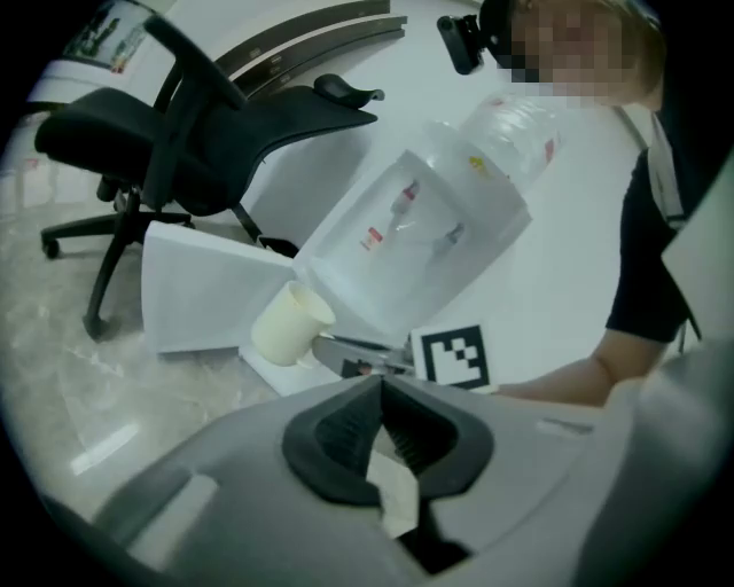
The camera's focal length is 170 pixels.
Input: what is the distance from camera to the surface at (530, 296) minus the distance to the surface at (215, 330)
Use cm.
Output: approximately 30.3 centimetres
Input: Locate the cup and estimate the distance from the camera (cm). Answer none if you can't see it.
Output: (289, 323), 18.7 centimetres
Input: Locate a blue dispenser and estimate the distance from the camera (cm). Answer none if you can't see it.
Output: none
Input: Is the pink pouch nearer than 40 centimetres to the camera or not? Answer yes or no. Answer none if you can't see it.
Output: none
